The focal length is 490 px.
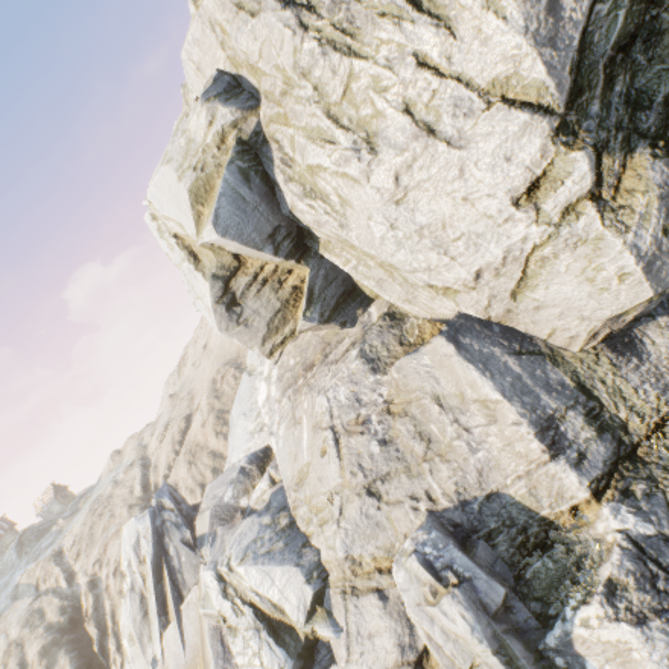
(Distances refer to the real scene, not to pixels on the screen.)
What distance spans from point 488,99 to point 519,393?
21.5 ft

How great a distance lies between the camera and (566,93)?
9.46 m

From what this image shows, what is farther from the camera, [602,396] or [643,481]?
[602,396]

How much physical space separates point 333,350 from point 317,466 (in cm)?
398

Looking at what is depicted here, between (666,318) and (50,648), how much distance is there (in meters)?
37.0

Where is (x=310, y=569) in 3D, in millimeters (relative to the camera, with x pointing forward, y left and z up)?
(14600, 742, -7253)

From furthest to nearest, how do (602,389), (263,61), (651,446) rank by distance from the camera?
1. (263,61)
2. (602,389)
3. (651,446)

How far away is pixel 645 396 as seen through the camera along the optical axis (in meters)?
11.2

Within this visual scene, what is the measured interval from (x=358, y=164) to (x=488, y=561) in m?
10.2

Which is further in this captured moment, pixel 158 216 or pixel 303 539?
pixel 158 216

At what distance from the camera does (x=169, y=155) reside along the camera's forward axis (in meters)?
16.5

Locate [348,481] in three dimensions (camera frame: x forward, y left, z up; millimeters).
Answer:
(14637, -419, -4496)

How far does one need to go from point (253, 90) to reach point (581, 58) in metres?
9.14

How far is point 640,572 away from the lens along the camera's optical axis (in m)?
9.78

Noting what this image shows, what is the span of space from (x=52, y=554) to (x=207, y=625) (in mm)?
34744

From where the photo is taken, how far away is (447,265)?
492 inches

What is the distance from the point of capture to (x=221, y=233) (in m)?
14.9

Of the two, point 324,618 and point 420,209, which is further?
point 324,618

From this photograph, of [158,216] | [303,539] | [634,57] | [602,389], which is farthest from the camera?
[158,216]

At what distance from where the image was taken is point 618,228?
10039 millimetres

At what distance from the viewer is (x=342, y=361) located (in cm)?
1617

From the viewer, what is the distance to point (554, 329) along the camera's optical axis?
39.8 feet

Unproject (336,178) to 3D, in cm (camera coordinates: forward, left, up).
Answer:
(1329, -3, 414)
